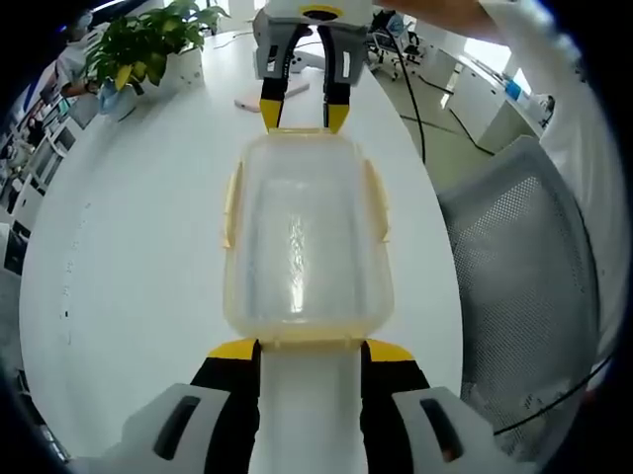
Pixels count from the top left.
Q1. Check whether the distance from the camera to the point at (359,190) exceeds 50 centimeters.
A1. Nope

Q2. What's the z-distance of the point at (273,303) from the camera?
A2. 18.3 centimeters

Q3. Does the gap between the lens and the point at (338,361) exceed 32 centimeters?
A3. Nope

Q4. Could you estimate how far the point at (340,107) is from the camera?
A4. 17.2 centimeters

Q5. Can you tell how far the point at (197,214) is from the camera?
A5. 22.0 centimeters

